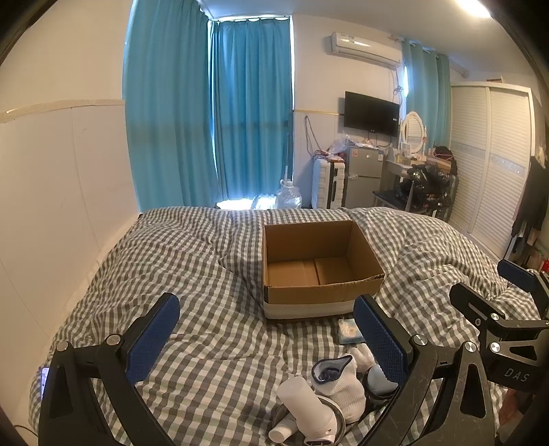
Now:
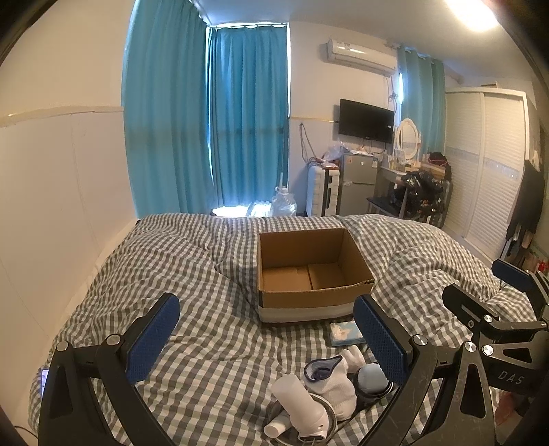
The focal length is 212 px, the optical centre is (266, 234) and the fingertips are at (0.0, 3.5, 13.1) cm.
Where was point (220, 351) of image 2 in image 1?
[222, 350]
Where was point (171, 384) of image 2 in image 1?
[171, 385]
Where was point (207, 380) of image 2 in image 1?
[209, 382]
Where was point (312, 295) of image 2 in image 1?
[319, 290]
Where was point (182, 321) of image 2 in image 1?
[183, 318]
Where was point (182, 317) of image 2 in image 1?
[183, 313]
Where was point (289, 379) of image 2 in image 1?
[296, 382]
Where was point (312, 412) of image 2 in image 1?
[320, 417]
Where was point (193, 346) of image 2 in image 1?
[194, 344]
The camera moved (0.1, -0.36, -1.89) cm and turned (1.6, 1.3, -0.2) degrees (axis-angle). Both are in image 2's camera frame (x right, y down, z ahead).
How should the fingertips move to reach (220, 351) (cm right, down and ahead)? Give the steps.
Match in image 1: (222, 350)
Lens distortion: too large to triangulate
Estimated depth ≈ 28.6 cm
Right of the camera ≈ -7.1 cm
Down from the camera ≈ 18.1 cm
From the fingertips = (right, down, depth) - fingertips = (-7.1, 18.1, 28.6) - (0.0, 3.5, 13.1) = (-7.1, 14.6, 15.5) cm
Between the fingers? no
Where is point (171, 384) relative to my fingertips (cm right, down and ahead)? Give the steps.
Match in image 1: (171, 385)
Lens distortion: large, but it mostly cancels out here
Corrected for the turn = (171, 385) rotated by (-1.6, -1.3, 0.2) degrees = (163, 395)
Parallax in y = 395 - 384 = 11 px
Pixels from centre = 395 - 234 = 161 px
Depth = (focal length · move down - pixels from centre · move ahead) / parallax = (212 · (-0.36) - 161 · (-1.89)) / 11 = (-76.32 - (-304.29)) / 11 = 227.97 / 11 = 20.7 cm
Right of the camera ≈ -12.5 cm
Down from the camera ≈ 19.8 cm
From the fingertips = (right, down, depth) - fingertips = (-12.5, 19.8, 20.7) - (0.0, 3.5, 13.1) = (-12.5, 16.3, 7.6) cm
Between the fingers? no
